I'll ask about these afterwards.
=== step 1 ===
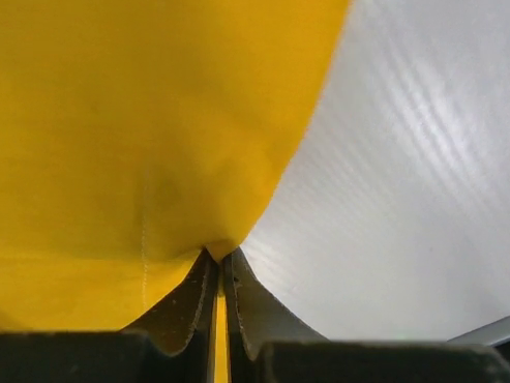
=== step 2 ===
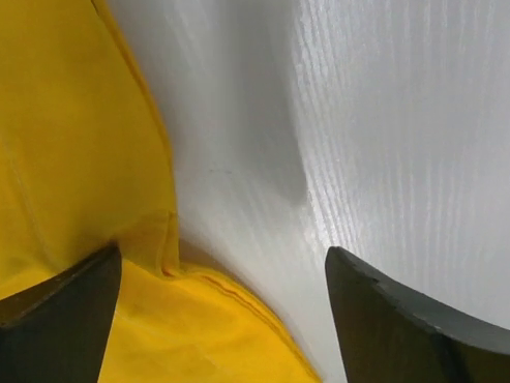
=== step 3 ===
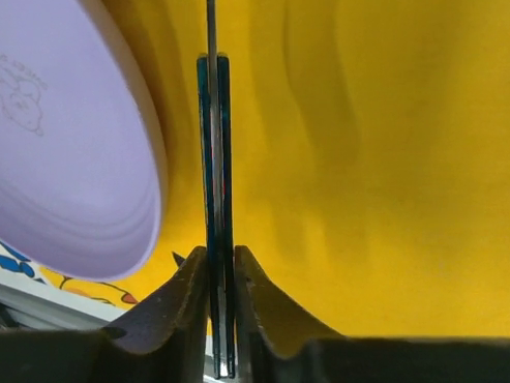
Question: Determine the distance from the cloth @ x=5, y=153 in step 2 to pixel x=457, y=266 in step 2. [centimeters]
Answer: 20.0cm.

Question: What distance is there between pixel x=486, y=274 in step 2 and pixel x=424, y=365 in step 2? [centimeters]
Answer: 16.2cm.

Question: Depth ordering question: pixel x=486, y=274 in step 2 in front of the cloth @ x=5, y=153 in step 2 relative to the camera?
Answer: No.

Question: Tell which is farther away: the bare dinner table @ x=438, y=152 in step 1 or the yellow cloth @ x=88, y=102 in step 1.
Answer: The bare dinner table.

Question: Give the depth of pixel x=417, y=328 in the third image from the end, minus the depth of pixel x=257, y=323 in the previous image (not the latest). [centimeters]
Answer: 3.9cm.

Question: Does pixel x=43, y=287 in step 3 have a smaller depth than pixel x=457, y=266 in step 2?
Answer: No.

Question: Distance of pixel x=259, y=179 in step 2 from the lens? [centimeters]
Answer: 14.0cm.

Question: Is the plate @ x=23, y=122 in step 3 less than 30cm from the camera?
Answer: Yes.

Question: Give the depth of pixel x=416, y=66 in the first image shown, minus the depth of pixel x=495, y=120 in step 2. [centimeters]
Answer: -3.7cm.

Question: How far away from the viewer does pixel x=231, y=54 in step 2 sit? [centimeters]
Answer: 11.0cm.

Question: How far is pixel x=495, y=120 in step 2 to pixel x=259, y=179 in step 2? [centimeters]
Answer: 8.6cm.

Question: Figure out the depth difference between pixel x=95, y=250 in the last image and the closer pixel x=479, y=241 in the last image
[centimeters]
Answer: 8.8cm.

